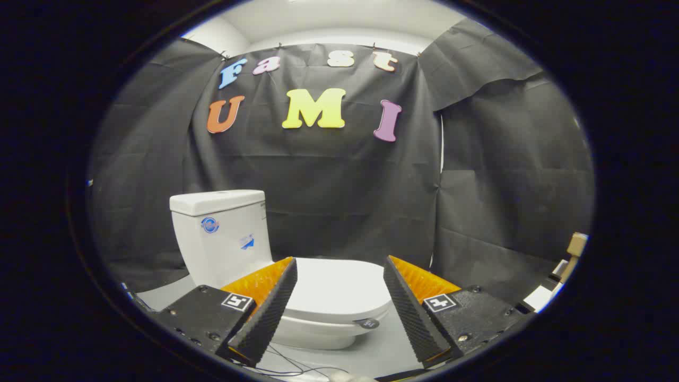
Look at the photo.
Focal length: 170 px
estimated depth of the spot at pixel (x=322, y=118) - 980 mm
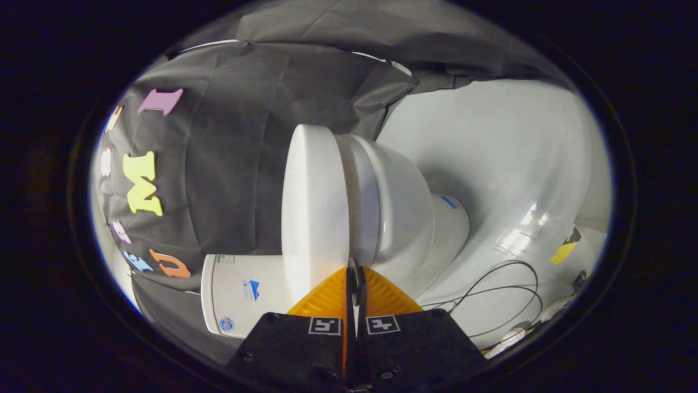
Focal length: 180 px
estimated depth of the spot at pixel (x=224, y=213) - 812 mm
